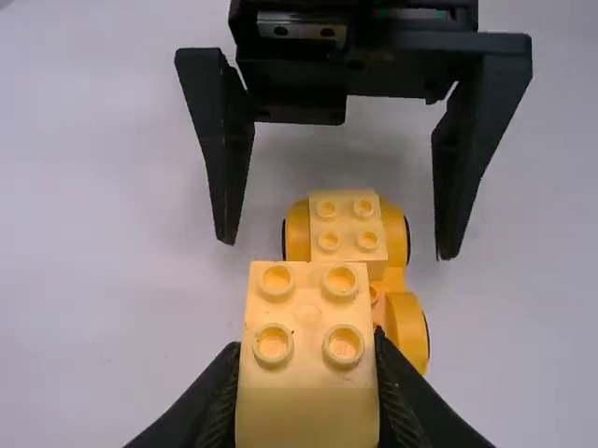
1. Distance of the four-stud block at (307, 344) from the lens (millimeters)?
Approx. 87mm
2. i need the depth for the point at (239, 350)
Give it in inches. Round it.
Approx. 3in
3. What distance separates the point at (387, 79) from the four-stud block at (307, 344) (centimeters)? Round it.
Approx. 13cm
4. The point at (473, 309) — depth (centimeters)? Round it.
Approx. 18cm
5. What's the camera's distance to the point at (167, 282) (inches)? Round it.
Approx. 7in
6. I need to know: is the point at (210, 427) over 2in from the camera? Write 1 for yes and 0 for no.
1
